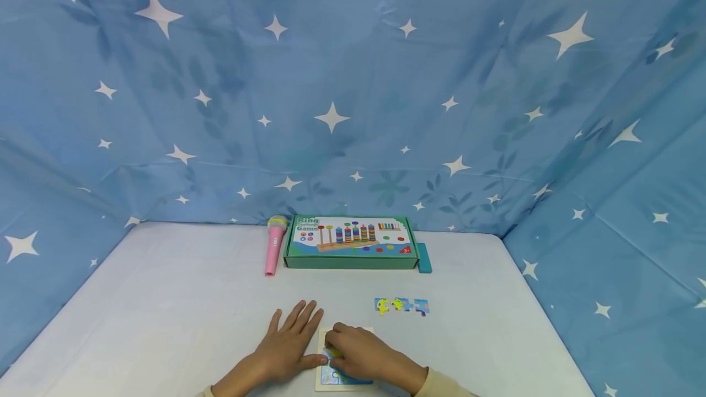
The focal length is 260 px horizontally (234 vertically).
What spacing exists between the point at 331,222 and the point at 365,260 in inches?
5.63

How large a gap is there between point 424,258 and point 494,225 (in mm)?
242

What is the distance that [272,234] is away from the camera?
65.5 centimetres

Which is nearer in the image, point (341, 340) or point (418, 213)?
point (341, 340)

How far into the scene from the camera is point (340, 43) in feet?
1.25

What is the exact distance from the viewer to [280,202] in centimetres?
65.8

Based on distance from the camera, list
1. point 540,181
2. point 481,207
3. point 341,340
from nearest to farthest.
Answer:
point 341,340 → point 540,181 → point 481,207

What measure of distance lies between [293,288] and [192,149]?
15.61 inches

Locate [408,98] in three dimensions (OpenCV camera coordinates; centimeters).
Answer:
(10.5, -19.4, 45.5)

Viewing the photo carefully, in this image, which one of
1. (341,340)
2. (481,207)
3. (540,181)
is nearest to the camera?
(341,340)

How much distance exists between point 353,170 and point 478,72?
0.30 metres

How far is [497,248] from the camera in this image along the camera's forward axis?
0.70m

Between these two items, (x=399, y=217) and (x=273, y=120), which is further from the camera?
(x=399, y=217)

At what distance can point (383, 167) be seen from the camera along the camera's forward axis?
0.58 meters

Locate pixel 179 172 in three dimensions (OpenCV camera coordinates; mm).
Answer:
(-383, -67, 588)

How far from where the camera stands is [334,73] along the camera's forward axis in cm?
41.0

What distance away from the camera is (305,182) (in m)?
0.63

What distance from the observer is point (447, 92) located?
0.46 metres

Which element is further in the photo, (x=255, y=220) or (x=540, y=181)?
(x=255, y=220)

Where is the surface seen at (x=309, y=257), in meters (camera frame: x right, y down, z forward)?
(-0.089, 0.151, 0.596)

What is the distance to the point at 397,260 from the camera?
0.63m

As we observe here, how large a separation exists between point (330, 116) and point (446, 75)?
8.12 inches

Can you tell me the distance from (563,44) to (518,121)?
0.14m
